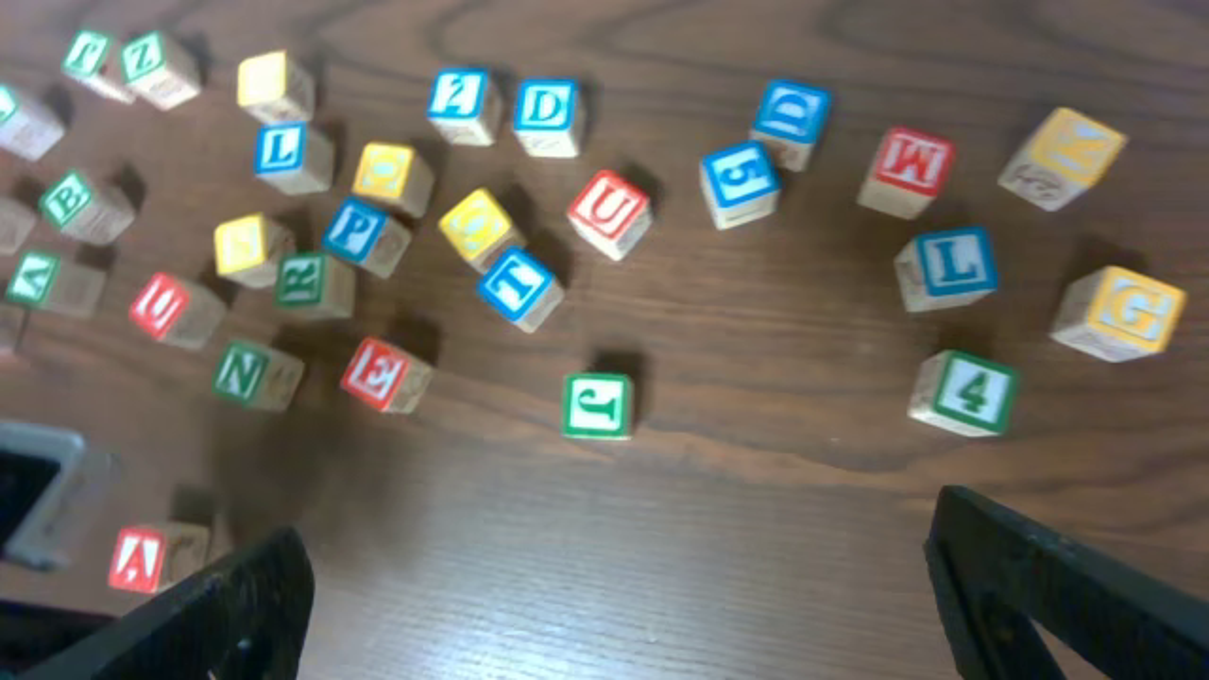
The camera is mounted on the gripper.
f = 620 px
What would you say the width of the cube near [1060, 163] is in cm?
3.4
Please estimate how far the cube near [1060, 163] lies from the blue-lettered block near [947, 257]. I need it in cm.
6.8
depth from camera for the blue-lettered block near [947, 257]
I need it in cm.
27.8
